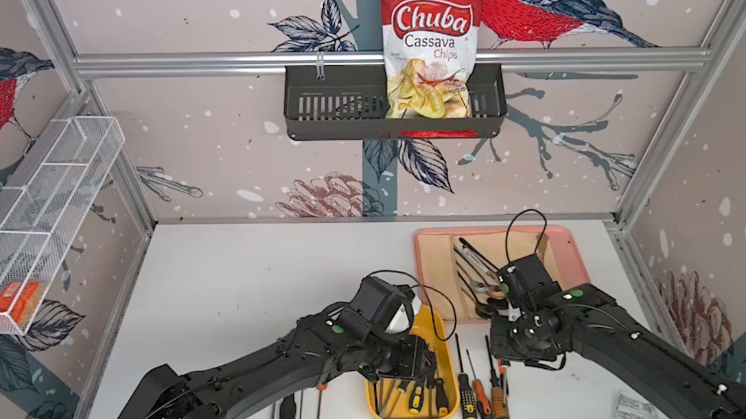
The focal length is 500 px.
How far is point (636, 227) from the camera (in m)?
1.258
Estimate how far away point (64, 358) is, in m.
0.958
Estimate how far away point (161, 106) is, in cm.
103.9
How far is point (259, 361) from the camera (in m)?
0.548
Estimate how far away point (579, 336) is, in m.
0.591
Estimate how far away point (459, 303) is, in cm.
107.4
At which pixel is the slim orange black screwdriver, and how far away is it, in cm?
(482, 402), 90.9 cm
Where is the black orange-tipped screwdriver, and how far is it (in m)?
(288, 411), 0.894 m
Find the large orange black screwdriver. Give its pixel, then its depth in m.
(322, 387), 0.943 m
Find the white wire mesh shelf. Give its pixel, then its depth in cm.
(0, 287), 71.5 cm
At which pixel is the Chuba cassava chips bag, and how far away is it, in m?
(431, 28), 0.832 m
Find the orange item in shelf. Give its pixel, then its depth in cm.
(18, 300), 65.2 cm
